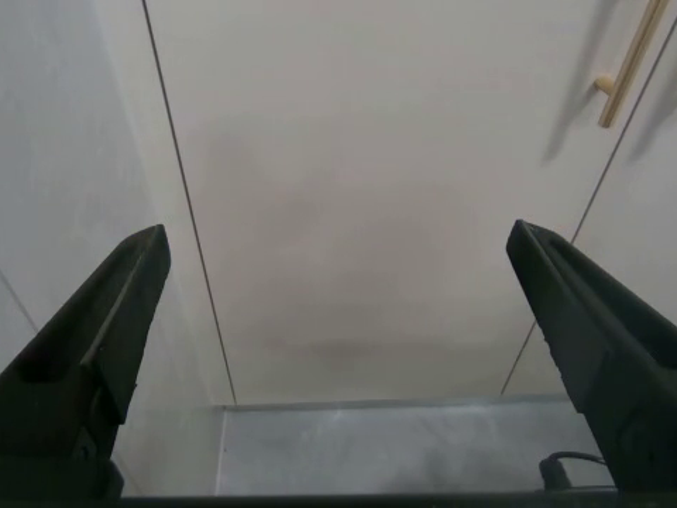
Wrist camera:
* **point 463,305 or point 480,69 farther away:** Point 463,305.
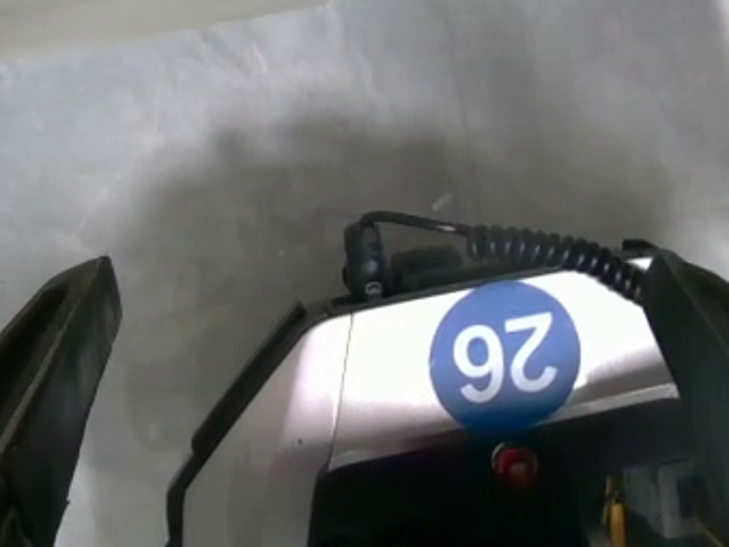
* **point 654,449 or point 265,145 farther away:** Point 265,145.
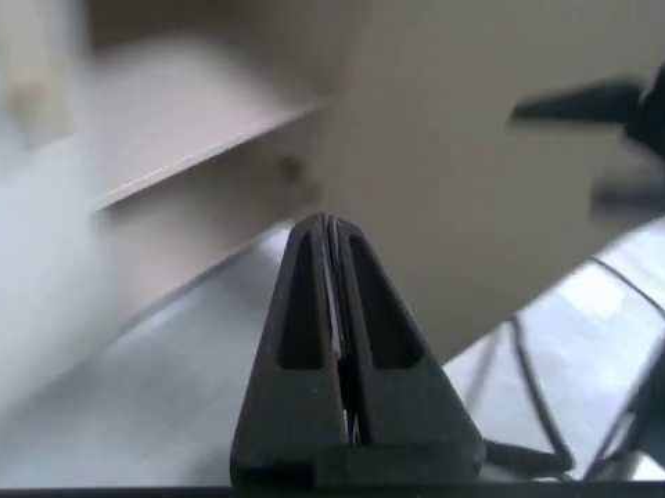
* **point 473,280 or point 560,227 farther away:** Point 473,280.
